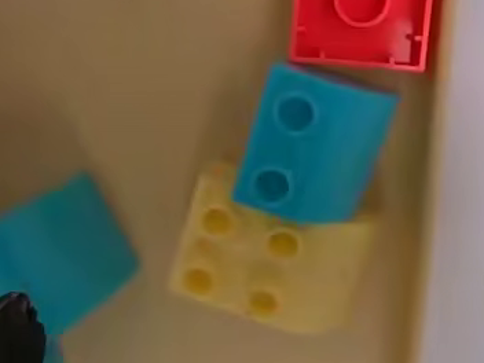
**The wooden tray @ column 413, row 359 sideways from the fingers: how far?
1. left by 1.3 inches 2. right by 1.3 inches**
2

**Vertically, in the tool's frame, how far is it from the tool tip's line to the wooden tray @ column 413, row 359?
1. up by 2.2 inches 2. down by 2.2 inches**
2

**Estimate the distance between the camera and the wooden tray @ column 413, row 359.
1. 6.2 inches 2. 3.0 inches**
1

